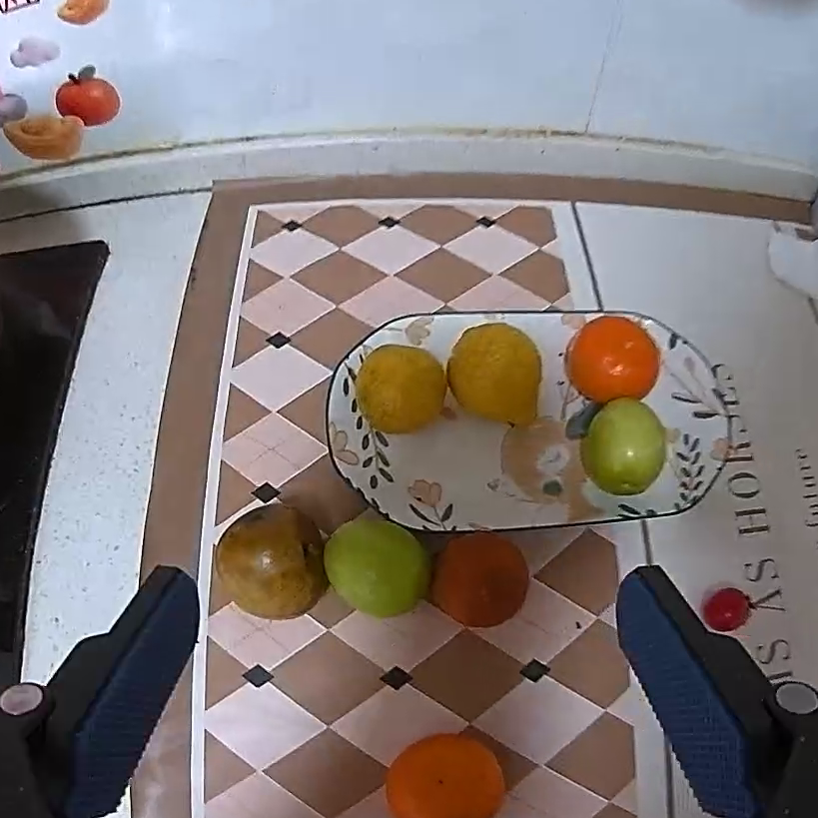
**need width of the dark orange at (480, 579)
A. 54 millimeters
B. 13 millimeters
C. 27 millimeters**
A

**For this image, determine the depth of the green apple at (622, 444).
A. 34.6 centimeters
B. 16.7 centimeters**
A

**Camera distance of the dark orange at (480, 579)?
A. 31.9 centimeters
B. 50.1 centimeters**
A

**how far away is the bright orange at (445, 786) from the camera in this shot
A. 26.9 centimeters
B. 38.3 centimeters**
A

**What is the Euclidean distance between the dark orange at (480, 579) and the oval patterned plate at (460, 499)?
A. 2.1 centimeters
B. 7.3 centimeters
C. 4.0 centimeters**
B

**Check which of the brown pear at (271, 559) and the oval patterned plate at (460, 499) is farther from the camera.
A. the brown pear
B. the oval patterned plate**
B

